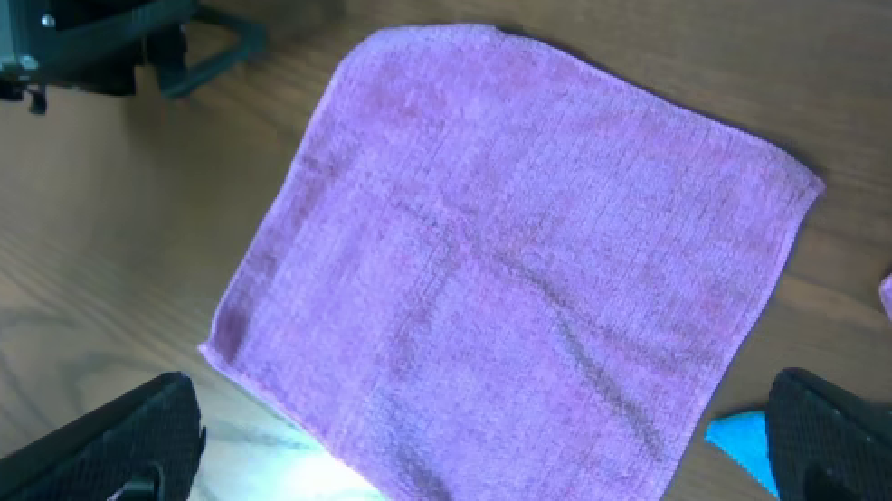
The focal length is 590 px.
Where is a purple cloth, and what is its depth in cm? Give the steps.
Position in the image: (493, 302)
Edge pixels: (286, 180), (712, 391)
Size in the image = √((712 - 286)² + (391 - 180)²) = 475 px
Physical size ≈ 30.1 cm
Depth = focal length · physical size / size in the image = 590 · 30.1 / 475 = 37.4 cm
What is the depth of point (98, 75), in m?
0.32
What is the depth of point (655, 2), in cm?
38.2
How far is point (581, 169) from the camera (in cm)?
36.7
